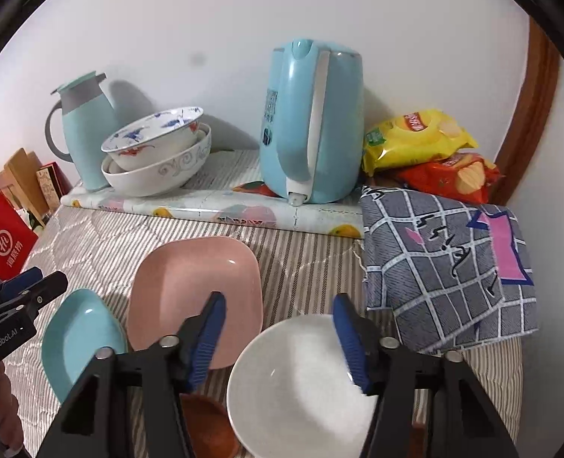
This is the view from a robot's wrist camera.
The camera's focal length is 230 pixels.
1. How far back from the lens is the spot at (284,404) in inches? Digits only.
5.9
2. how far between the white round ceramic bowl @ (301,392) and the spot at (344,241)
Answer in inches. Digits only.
7.1
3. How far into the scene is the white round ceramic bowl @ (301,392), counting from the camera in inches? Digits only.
6.3
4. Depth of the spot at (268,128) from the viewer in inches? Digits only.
10.4
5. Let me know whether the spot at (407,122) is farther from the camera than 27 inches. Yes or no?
no
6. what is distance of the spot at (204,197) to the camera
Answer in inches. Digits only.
11.9
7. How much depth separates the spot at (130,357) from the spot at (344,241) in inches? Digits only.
8.5
